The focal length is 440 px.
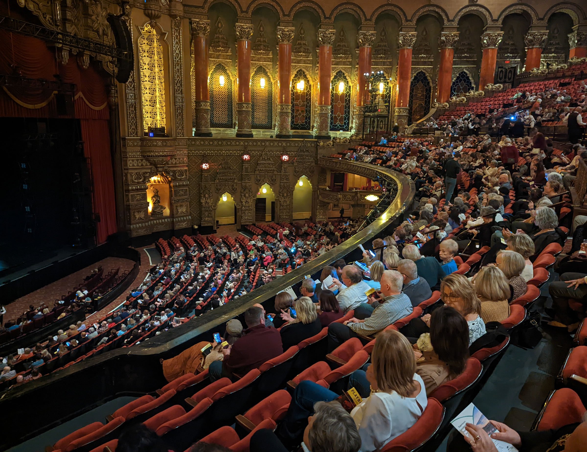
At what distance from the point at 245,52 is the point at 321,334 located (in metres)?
22.2

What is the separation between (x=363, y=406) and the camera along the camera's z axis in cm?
242

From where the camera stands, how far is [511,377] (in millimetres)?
3443

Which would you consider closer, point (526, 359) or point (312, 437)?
point (312, 437)

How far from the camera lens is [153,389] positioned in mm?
4480

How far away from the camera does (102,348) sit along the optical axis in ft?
28.5

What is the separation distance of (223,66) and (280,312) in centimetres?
2241

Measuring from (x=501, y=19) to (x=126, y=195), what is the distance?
2241 cm

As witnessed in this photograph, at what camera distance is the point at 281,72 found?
24.6 m

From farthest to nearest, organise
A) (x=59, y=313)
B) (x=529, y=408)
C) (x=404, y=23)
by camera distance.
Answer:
(x=404, y=23)
(x=59, y=313)
(x=529, y=408)

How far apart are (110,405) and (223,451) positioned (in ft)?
9.13

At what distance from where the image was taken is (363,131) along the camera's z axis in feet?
84.0

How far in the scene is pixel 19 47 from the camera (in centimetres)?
1178

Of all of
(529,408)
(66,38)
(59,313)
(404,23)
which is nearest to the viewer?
(529,408)

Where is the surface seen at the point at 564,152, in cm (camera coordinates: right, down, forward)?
(689, -188, 1128)

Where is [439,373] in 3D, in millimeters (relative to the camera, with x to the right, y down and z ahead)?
(903, 914, 2746)

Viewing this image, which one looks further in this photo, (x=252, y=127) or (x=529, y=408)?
(x=252, y=127)

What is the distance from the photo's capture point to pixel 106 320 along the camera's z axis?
1083cm

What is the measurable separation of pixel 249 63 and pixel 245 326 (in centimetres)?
2152

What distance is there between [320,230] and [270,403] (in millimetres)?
17834

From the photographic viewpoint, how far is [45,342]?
10047 mm

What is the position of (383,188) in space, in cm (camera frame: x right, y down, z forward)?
(284, -117, 1400)

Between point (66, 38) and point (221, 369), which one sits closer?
point (221, 369)
